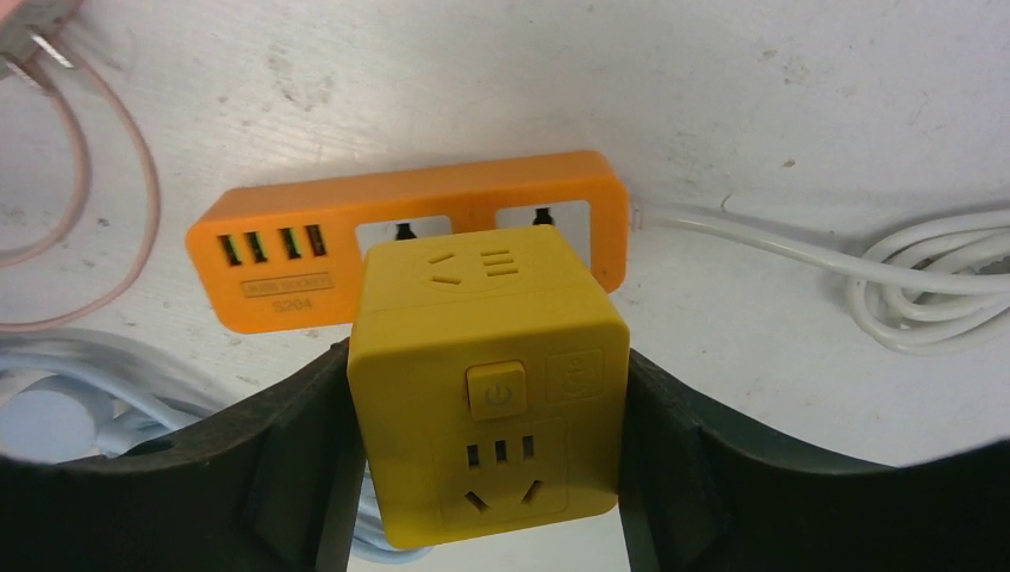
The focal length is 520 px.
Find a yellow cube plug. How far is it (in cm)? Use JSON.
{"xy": [488, 358], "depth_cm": 10.2}
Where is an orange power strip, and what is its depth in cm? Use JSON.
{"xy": [279, 241], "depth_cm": 18.3}
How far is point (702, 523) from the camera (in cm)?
7.3
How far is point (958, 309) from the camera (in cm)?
20.7
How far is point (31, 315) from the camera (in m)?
0.227
